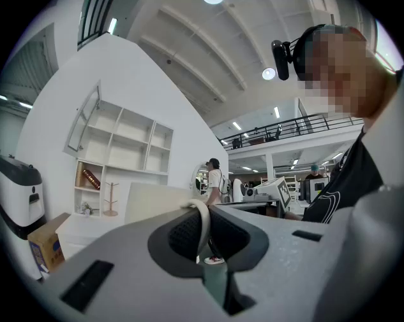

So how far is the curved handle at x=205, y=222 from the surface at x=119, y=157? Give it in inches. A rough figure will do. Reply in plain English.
51 inches
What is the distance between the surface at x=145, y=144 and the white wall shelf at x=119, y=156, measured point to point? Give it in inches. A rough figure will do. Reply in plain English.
I'd say 14 inches.
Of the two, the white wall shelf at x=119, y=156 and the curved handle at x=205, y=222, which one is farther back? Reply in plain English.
Farther: the white wall shelf
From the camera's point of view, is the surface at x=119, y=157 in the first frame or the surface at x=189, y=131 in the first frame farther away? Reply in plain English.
the surface at x=189, y=131 in the first frame
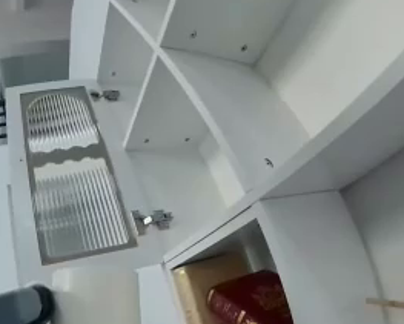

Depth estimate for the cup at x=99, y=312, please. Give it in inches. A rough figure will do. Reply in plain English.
It's about 5 inches away.
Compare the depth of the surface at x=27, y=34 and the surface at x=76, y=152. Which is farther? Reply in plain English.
It would be the surface at x=27, y=34.
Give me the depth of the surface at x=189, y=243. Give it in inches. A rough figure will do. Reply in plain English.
I'd say 16 inches.
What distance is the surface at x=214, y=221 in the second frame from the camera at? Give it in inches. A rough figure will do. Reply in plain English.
Roughly 14 inches.
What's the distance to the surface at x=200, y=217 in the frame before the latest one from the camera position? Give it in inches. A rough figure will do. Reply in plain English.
Approximately 4 inches.
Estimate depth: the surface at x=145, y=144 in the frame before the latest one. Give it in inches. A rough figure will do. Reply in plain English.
That's 40 inches.
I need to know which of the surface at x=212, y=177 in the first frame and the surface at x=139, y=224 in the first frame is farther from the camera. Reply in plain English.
The surface at x=212, y=177 in the first frame, by depth.
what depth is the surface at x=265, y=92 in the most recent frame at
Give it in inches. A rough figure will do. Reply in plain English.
It's about 20 inches away.
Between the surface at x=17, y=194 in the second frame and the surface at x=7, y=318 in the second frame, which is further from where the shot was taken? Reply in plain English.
Looks like the surface at x=17, y=194 in the second frame.
